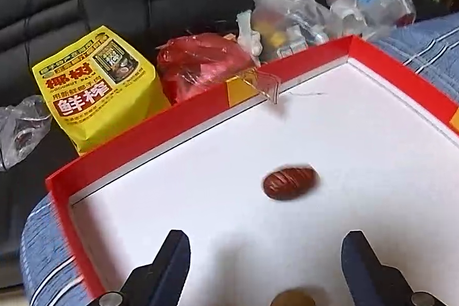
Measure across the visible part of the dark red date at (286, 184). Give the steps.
Real span ≈ 3.1 cm
Edges: (266, 194), (315, 171)
Apparent span = √((315 − 266)² + (194 − 171)²) = 54 px
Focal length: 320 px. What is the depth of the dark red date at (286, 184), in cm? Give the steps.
Distance from the camera = focal length × real span ÷ apparent span = 320 × 3.1 ÷ 54 = 18.4 cm
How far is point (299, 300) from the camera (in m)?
0.128
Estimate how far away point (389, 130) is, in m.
0.223
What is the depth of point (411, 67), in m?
0.286
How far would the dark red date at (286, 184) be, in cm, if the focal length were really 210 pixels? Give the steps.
Distance from the camera = focal length × real span ÷ apparent span = 210 × 3.1 ÷ 54 = 12.1 cm
